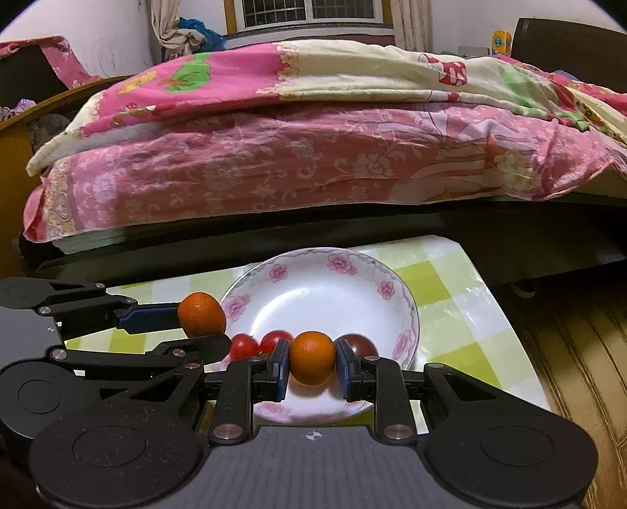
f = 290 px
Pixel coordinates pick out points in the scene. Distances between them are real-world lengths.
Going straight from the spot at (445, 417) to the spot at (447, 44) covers three hundred six centimetres.
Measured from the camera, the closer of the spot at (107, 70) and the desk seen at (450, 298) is the desk seen at (450, 298).
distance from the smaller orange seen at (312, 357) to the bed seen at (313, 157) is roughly twenty-two centimetres
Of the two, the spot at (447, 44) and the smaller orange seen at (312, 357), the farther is the spot at (447, 44).
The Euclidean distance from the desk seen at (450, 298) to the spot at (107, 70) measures two hundred thirty-eight centimetres.
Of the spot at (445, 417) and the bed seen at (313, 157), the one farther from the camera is the bed seen at (313, 157).
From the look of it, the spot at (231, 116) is twenty-eight centimetres from the camera.
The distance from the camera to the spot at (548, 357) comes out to forty-nine centimetres.
